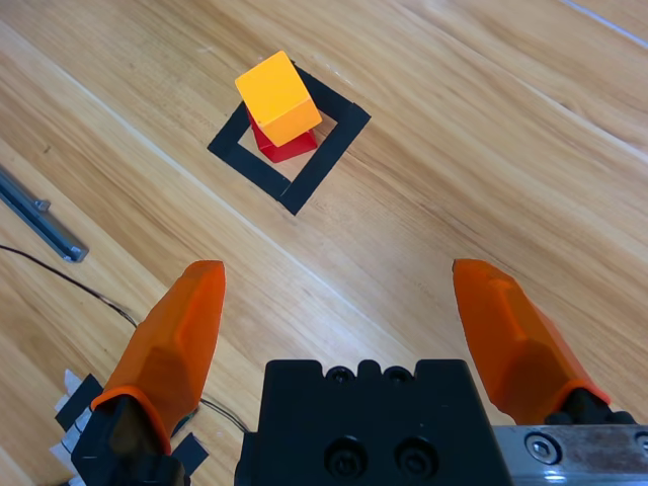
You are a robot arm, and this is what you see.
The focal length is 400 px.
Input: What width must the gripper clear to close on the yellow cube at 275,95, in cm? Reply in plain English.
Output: The span of the yellow cube at 275,95 from edge to edge is 3.7 centimeters.
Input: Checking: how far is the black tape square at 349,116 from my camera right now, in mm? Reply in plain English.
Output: The black tape square at 349,116 lies at roughly 326 millimeters from the camera.
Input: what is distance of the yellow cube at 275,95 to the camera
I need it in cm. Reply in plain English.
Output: Along the camera's viewing axis, the yellow cube at 275,95 is 25.2 centimeters out.
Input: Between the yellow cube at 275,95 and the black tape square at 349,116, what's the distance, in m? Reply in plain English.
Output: The distance separating the yellow cube at 275,95 and the black tape square at 349,116 is roughly 0.090 meters.
